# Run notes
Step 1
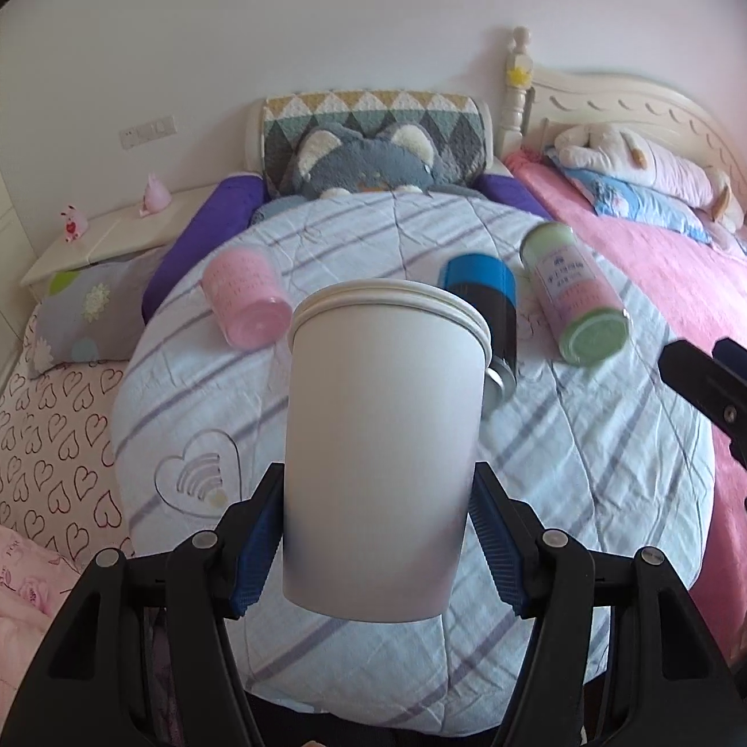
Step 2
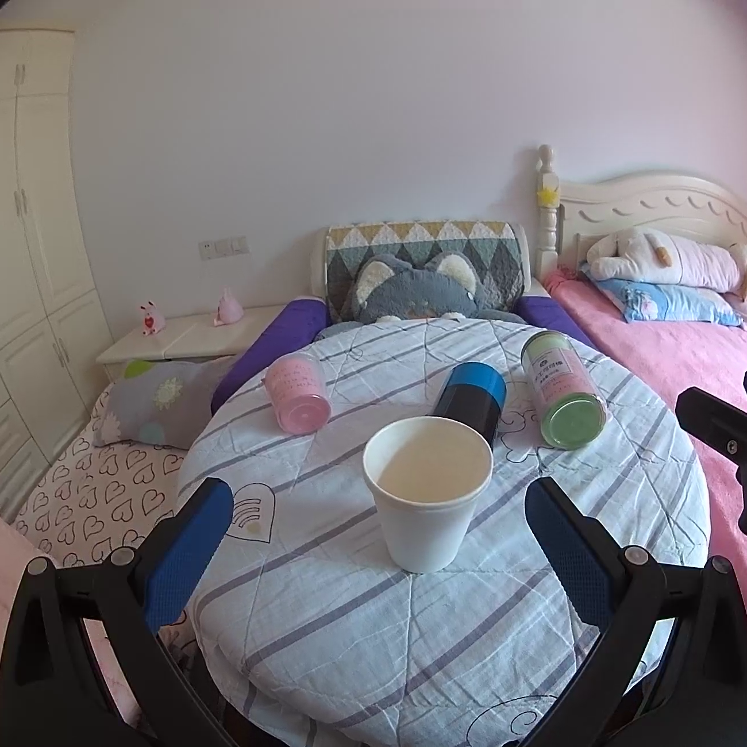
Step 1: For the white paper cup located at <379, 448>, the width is 6cm.
